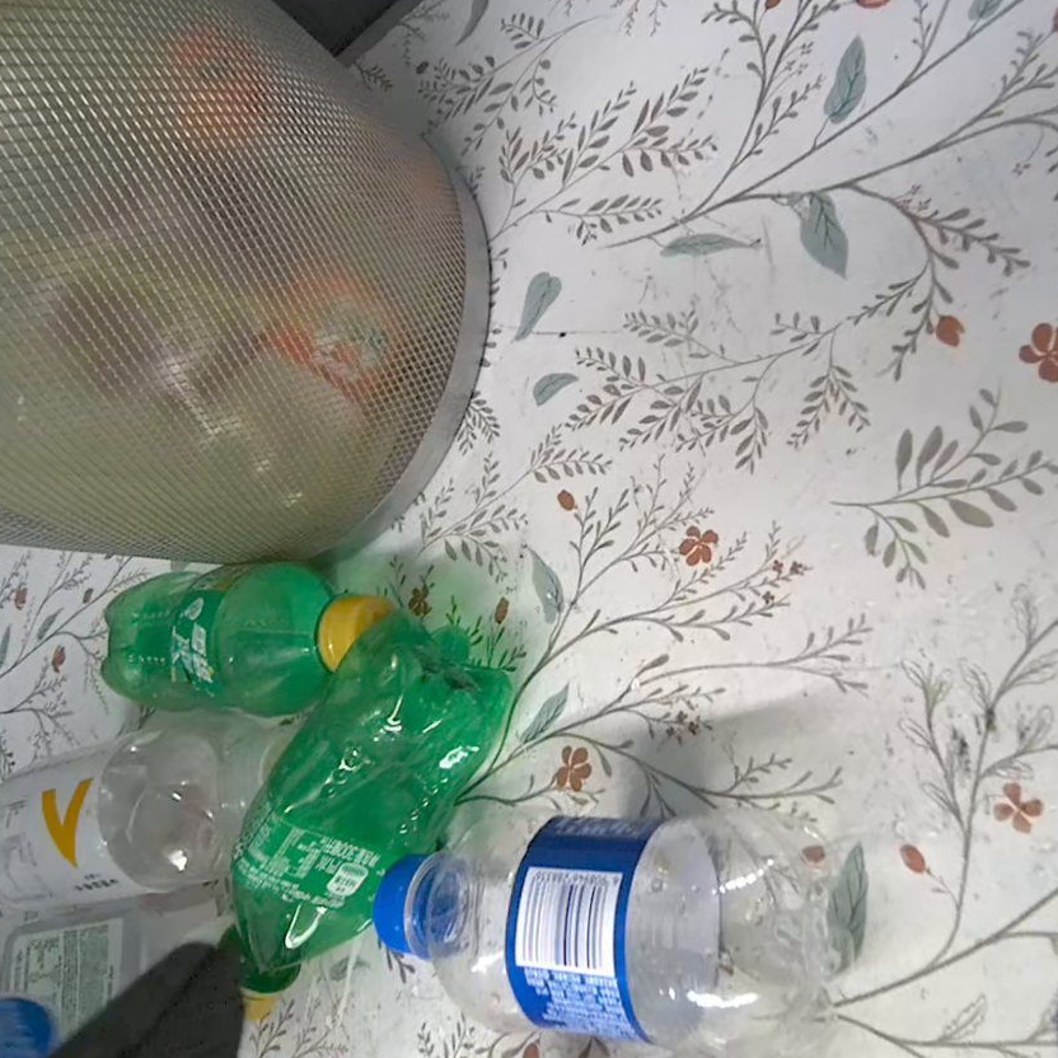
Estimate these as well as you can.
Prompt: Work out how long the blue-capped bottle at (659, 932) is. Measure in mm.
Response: Probably 148 millimeters.

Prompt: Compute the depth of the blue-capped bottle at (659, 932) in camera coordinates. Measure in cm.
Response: The blue-capped bottle at (659, 932) sits about 22.7 centimeters away.

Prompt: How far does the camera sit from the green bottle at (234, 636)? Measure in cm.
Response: That's 34.5 centimeters.

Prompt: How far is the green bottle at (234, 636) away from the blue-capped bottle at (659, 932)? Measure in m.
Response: About 0.215 meters.

